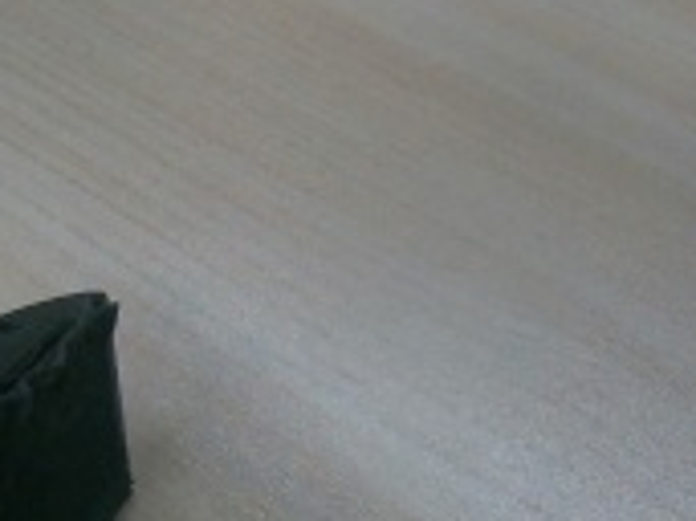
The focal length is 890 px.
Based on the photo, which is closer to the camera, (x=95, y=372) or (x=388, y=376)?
(x=95, y=372)

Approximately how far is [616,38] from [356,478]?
74 millimetres

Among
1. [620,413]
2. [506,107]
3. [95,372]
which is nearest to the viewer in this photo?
[95,372]

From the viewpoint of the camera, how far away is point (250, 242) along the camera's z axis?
0.384ft

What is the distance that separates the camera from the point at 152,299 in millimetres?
114

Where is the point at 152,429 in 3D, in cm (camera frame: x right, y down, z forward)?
(-2.2, 2.0, 10.6)

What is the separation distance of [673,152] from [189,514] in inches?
3.05

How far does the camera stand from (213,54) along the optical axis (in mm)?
132

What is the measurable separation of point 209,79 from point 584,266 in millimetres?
59

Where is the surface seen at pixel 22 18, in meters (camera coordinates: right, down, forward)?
(-0.048, -0.036, 0.138)

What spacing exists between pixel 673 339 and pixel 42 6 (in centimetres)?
10.4

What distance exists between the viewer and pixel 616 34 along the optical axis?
0.127 meters

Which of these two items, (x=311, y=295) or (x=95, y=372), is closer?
(x=95, y=372)

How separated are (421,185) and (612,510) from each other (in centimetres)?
4.8

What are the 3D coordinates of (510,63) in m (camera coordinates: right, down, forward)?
(0.024, -0.029, 0.127)

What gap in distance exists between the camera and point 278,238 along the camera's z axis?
0.383 ft

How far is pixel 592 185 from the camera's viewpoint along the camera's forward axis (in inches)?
4.58

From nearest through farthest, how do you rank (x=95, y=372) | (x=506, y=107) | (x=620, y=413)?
(x=95, y=372)
(x=620, y=413)
(x=506, y=107)

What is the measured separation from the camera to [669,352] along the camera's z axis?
105 mm

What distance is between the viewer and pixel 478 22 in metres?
0.131

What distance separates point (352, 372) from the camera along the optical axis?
0.108 metres

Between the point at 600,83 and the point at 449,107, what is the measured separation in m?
0.022
